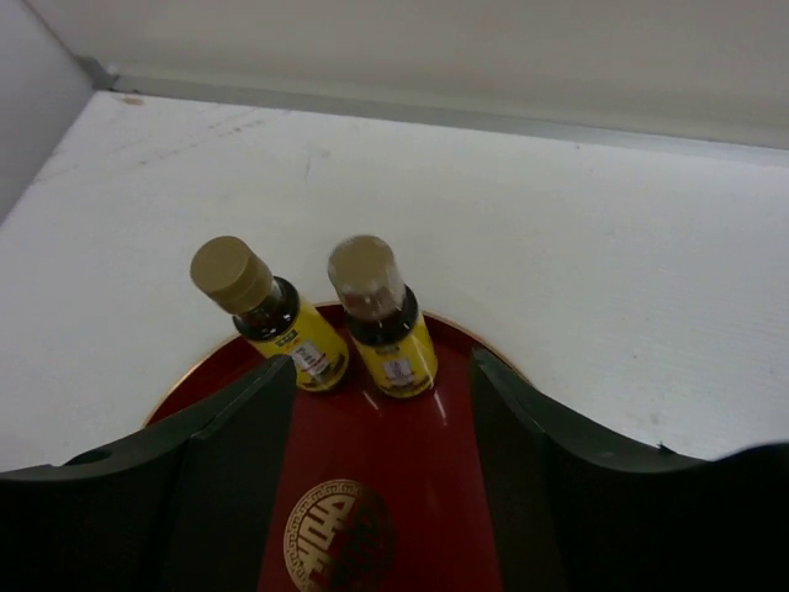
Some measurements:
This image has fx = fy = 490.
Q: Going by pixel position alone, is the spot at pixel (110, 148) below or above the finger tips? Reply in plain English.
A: In the frame, the spot at pixel (110, 148) is above the finger tips.
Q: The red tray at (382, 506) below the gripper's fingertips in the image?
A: Yes.
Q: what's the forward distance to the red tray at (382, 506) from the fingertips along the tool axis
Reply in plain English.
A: Projected onto the approach axis, the distance from the fingertips to the red tray comes to 0.6in.
